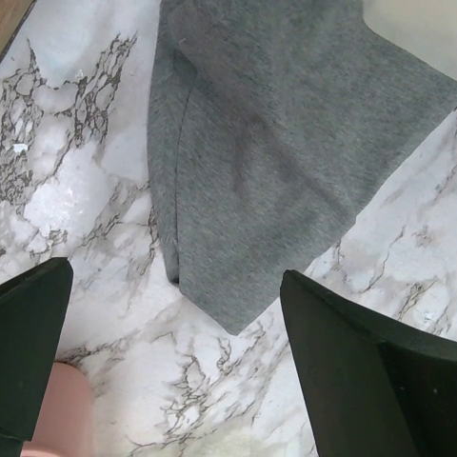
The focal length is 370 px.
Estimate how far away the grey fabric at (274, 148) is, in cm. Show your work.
Physical size ~ 15.6 cm
Opposite edges: (157, 47), (354, 217)
Size in pixels = sqrt((354 - 157)**2 + (217 - 47)**2) = 260 px
Distance from the camera = focal length * physical size / size in pixels = 370 * 15.6 / 260 = 22.2 cm
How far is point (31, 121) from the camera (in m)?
0.214
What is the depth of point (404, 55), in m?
0.220
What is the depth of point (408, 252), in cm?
26.7
